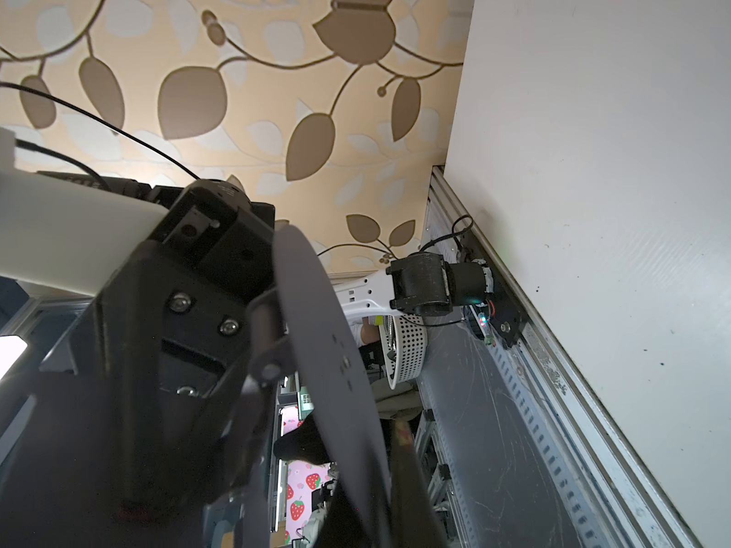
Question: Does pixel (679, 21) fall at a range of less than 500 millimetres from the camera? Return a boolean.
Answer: True

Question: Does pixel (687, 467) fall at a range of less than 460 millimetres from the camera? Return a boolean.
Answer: True

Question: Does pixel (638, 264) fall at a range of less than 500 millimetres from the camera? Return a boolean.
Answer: True

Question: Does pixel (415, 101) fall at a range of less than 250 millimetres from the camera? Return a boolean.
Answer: False

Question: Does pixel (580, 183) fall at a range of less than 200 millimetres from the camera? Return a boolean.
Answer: False

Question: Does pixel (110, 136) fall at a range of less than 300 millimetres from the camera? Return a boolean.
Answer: False

